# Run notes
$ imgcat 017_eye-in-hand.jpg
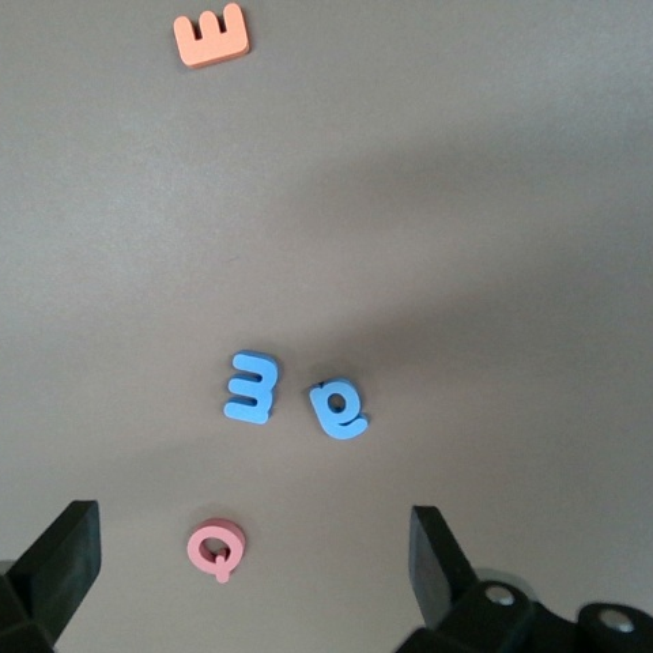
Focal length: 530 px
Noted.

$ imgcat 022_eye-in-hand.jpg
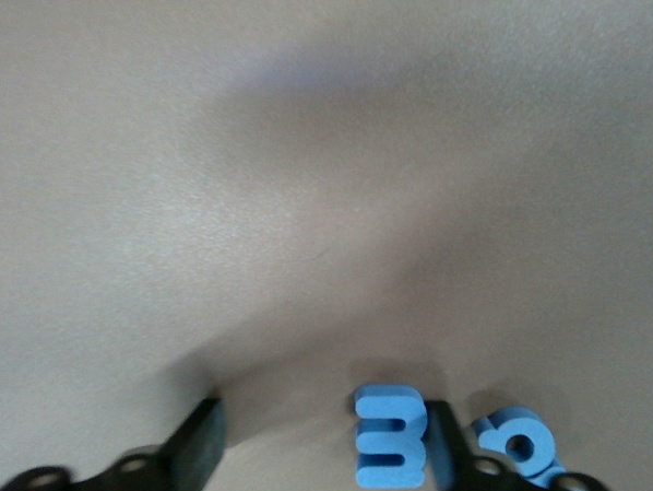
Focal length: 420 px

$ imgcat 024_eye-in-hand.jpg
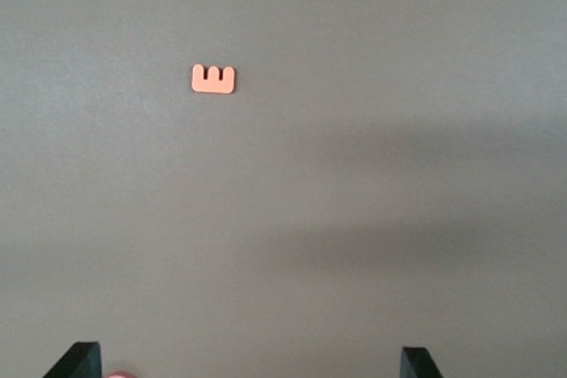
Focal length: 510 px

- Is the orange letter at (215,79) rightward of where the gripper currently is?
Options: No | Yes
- No
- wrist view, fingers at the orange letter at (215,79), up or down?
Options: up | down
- up
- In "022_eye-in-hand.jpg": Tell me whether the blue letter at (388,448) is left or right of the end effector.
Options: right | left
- right
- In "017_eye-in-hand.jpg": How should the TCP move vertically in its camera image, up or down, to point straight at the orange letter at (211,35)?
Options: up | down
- up
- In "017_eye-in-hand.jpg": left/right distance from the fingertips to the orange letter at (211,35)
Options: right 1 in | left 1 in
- left 1 in
